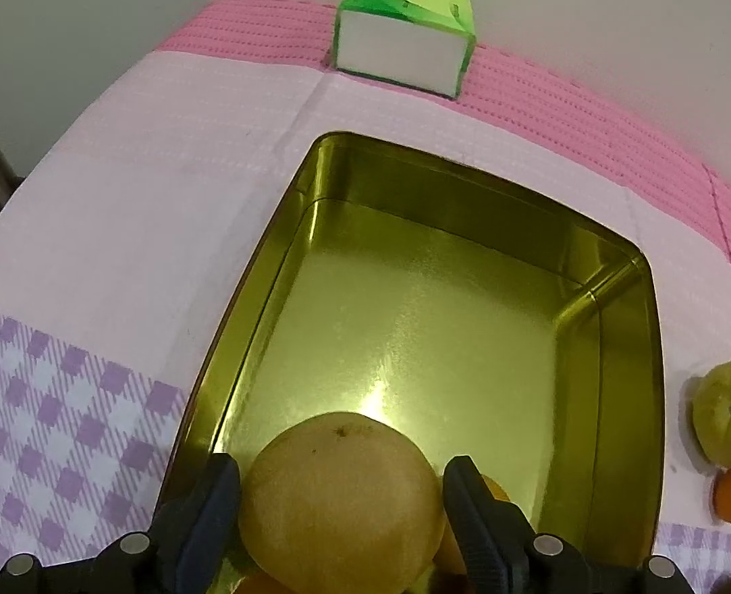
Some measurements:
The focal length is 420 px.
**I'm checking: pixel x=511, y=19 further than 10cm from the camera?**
Yep

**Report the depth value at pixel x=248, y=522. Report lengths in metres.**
0.098m

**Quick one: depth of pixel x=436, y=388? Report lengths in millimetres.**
175mm

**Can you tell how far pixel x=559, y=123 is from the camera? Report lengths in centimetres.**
30.5cm

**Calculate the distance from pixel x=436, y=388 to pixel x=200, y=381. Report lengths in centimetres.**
10.2cm

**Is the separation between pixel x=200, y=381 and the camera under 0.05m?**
Nope

